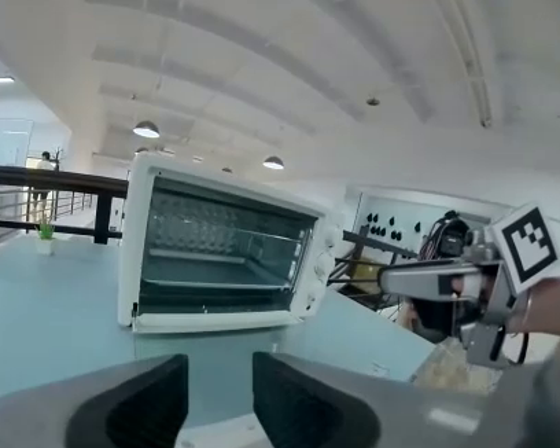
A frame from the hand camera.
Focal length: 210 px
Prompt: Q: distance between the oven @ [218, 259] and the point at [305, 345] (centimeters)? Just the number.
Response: 31.3

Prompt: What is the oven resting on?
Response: A light blue table

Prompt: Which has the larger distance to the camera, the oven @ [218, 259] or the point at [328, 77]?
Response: point at [328, 77]

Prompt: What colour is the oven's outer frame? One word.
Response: White

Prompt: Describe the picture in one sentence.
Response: A white toaster oven sits on a light blue table in a bright indoor space, with gripper fingers in the foreground and another gripper device with a black-and-white marker on the right.

